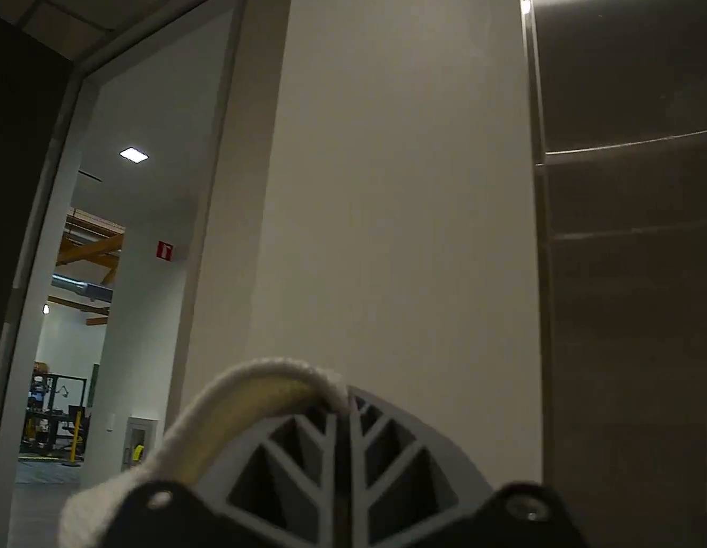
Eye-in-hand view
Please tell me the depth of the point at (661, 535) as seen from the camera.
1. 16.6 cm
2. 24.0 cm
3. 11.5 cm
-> 2. 24.0 cm
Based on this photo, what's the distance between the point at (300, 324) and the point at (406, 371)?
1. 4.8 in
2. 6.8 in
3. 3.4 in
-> 1. 4.8 in
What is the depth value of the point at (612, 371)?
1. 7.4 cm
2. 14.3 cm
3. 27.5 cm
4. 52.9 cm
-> 3. 27.5 cm
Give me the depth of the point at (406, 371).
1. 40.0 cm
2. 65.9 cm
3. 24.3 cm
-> 1. 40.0 cm
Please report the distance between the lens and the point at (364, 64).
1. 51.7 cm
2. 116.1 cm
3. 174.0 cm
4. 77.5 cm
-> 1. 51.7 cm
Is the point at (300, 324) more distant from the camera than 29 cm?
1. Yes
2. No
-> 1. Yes
